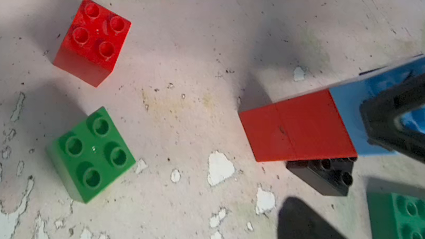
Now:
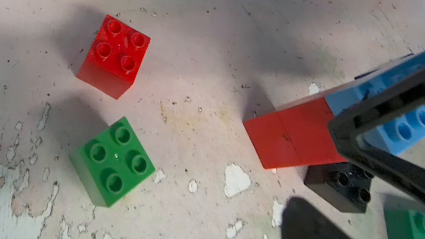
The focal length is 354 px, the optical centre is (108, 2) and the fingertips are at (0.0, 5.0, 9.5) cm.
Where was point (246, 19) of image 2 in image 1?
[231, 2]
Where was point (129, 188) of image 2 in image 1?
[108, 182]
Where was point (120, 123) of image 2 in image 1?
[98, 114]
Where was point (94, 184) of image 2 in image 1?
[70, 178]
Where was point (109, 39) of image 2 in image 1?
[87, 24]
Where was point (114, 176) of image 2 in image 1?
[91, 170]
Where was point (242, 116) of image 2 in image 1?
[227, 102]
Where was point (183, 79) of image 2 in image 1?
[166, 65]
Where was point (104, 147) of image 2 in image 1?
[80, 140]
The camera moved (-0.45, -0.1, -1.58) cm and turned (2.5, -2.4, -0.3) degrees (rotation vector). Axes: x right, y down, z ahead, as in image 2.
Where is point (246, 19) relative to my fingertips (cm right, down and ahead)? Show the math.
In image 1: (231, 2)
Lens distortion: small
Corrected for the turn = (231, 2) rotated by (-2.5, 2.4, 0.3) degrees = (248, 18)
Parallax in x = 248 - 246 = 2 px, too small to triangulate
Estimated depth ≈ 29.4 cm
Right of the camera = (x - centre x) · depth / focal length = (246 - 108) · 29.4 / 354 = 11.5 cm
Down from the camera = (y - centre y) · depth / focal length = (19 - 2) · 29.4 / 354 = 1.4 cm
Offset = (right, down, depth) - fingertips = (11.5, 1.4, 29.4) - (0.0, 5.0, 9.5) = (11.5, -3.6, 19.9) cm
Between the fingers? no
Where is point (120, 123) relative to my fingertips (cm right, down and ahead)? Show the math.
In image 1: (98, 114)
Lens distortion: small
Corrected for the turn = (98, 114) rotated by (-2.5, 2.4, 0.3) degrees = (112, 131)
Parallax in x = 112 - 120 = -8 px, too small to triangulate
Estimated depth ≈ 19.9 cm
Right of the camera ≈ 0.7 cm
Down from the camera ≈ 6.3 cm
Offset = (right, down, depth) - fingertips = (0.7, 6.3, 19.9) - (0.0, 5.0, 9.5) = (0.7, 1.3, 10.4) cm
Between the fingers? no
